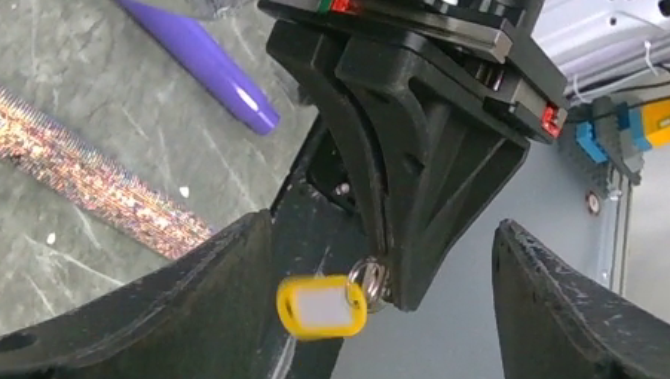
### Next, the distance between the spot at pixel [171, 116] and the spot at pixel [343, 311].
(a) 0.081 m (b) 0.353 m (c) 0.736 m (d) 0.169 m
b

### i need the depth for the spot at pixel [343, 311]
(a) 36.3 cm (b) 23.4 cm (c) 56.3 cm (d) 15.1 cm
b

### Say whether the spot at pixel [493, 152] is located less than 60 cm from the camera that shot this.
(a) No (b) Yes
b

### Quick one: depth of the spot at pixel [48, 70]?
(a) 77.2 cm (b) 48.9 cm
b

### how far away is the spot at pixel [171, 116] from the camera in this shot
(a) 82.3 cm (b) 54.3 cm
b

